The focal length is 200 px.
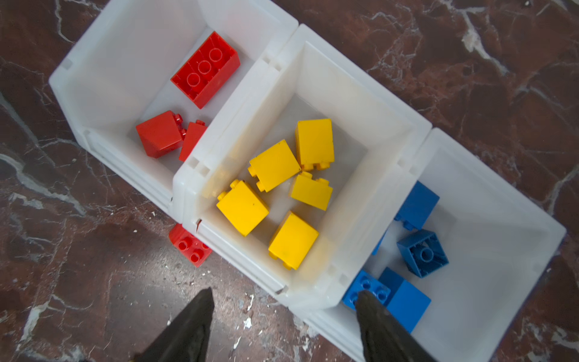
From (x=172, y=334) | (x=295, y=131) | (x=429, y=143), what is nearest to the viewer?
(x=172, y=334)

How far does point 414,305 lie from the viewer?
0.616 ft

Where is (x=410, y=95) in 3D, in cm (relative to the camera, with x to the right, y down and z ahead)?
(14.6, -9.2, 23.1)

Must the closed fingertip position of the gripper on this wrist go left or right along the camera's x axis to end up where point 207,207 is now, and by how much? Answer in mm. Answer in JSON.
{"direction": "left", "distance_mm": 65}

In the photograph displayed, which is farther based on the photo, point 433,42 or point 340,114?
point 433,42

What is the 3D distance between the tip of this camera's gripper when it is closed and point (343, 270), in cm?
6.6

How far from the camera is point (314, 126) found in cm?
19.1

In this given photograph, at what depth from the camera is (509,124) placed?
9.15 inches

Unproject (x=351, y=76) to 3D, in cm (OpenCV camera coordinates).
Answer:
(5.0, -7.2, 14.8)

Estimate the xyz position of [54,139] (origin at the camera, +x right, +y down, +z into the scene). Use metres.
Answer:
(-0.248, -0.043, 0.221)

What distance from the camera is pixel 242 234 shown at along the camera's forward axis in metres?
0.19

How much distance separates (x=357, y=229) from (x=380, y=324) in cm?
7.8

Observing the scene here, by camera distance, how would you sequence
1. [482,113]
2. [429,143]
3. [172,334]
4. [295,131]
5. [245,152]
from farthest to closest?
[482,113]
[295,131]
[245,152]
[429,143]
[172,334]

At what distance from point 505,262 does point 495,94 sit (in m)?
0.18

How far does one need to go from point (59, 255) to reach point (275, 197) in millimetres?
236

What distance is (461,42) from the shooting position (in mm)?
235

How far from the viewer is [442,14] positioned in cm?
23.6

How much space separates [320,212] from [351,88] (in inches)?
4.65

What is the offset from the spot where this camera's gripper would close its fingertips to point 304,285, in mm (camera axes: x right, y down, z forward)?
(18, 24, 62)

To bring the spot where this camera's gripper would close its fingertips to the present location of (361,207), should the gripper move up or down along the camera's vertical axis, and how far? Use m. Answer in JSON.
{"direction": "up", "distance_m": 0.033}

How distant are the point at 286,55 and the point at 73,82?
0.516ft

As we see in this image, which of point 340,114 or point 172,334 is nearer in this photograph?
point 172,334

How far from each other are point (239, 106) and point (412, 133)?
12.7cm

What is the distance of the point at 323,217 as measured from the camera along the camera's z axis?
0.725ft

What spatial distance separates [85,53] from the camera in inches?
5.79

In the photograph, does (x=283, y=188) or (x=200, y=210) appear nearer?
(x=200, y=210)

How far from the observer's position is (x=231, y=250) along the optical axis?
17.9 cm
